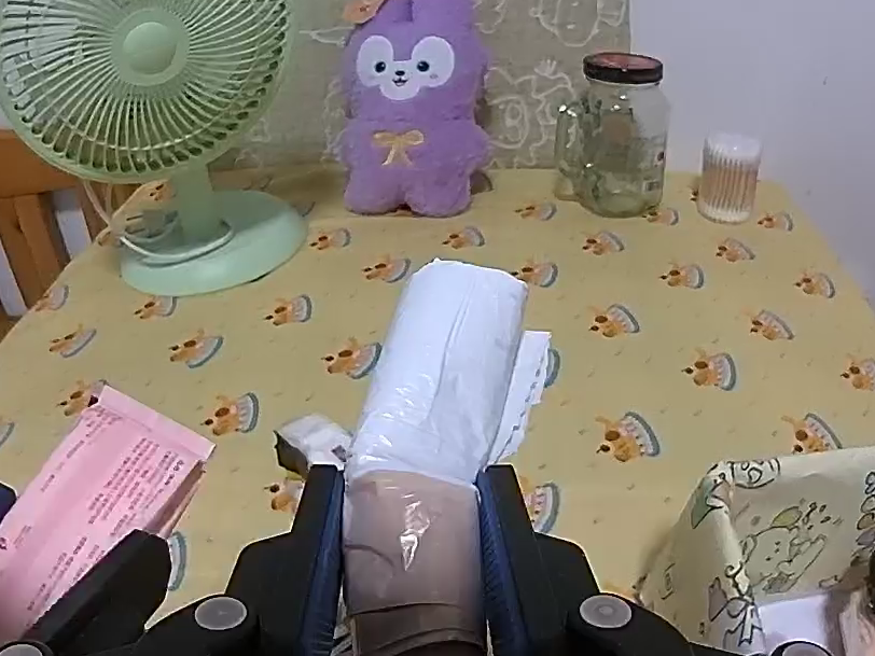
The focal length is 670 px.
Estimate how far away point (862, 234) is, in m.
0.67
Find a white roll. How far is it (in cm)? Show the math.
Pixel: (441, 380)
Endpoints: (378, 362), (506, 397)
Apparent size = √((506 − 378)² + (397 − 362)²) = 133 px
Physical size ≈ 2.6 cm
Distance = focal length × physical size / apparent size = 670 × 2.6 / 133 = 13.1 cm
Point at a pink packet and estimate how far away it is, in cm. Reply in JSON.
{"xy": [129, 468], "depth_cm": 14.0}
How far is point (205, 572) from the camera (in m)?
0.30
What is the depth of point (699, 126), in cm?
63.5
